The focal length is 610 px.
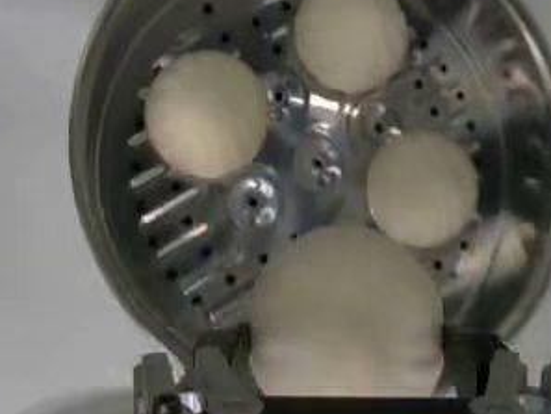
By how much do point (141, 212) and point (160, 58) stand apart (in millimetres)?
101

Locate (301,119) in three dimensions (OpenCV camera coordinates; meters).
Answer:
(0.018, -0.059, 0.409)

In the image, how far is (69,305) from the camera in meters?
0.510

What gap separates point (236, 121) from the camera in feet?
1.172

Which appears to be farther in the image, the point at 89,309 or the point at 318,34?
the point at 89,309

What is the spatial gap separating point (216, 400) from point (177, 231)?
0.238 m

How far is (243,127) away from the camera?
0.360 m

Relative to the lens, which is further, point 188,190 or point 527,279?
point 188,190

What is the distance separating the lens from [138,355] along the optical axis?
0.514 m

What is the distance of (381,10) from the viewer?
388 mm

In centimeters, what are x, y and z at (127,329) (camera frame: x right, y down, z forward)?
(-12.2, 10.1, 51.5)

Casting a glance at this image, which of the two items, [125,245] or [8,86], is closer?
[125,245]

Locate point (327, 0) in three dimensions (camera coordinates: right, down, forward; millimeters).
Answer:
(34, -134, 392)

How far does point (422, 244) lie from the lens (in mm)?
388

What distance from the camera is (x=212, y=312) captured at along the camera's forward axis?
1.275 feet

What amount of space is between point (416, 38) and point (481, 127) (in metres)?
0.078

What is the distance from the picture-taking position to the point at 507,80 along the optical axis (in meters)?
0.393

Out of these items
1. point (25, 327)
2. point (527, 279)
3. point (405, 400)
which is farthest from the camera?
point (25, 327)

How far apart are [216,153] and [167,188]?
0.053 metres

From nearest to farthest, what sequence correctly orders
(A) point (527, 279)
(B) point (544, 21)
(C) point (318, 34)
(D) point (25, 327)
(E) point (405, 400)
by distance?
(E) point (405, 400) < (A) point (527, 279) < (C) point (318, 34) < (D) point (25, 327) < (B) point (544, 21)

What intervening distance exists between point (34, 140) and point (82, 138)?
0.220 m

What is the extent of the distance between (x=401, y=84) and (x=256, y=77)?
0.109 meters

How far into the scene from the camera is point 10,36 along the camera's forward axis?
0.526 meters
